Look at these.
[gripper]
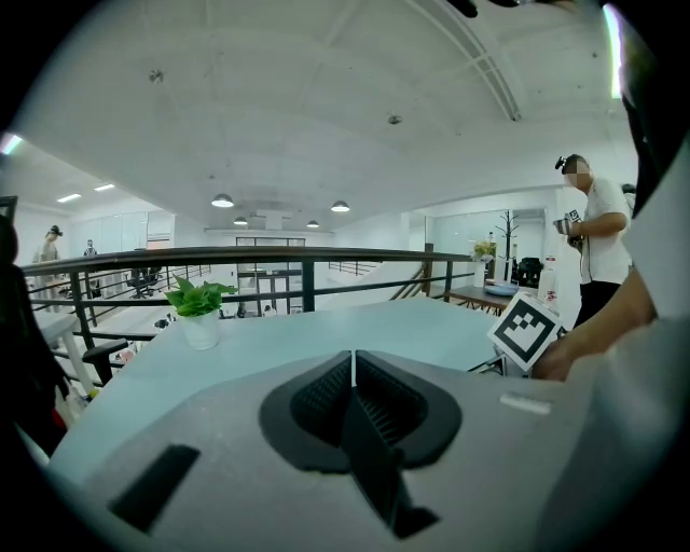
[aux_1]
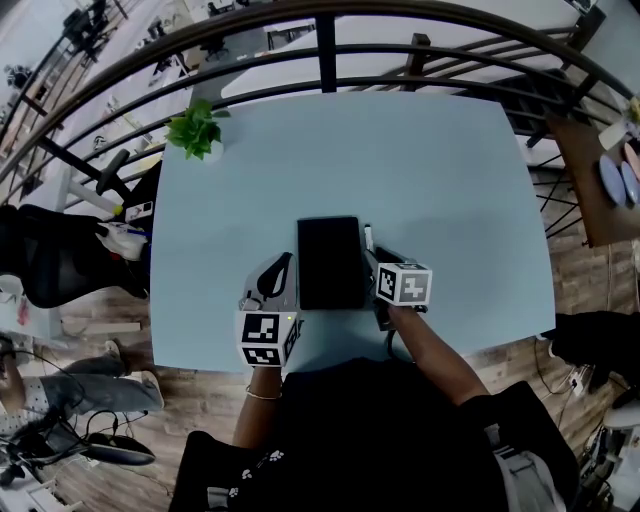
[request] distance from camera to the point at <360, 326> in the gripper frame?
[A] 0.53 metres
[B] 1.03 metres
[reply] [A]
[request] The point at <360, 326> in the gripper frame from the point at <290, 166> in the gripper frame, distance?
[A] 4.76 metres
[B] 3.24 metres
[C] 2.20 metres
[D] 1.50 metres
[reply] [A]
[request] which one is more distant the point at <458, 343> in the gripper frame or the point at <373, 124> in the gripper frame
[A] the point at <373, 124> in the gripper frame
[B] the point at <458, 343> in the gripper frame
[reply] [A]
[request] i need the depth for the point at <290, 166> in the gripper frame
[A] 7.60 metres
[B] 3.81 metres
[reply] [B]
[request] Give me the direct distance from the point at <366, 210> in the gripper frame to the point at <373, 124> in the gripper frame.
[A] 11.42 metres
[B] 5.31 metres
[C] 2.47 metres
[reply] [C]
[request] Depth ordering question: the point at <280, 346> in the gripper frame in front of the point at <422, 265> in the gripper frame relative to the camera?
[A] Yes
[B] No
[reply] [A]
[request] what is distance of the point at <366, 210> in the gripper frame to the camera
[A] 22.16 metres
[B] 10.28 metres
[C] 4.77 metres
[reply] [C]
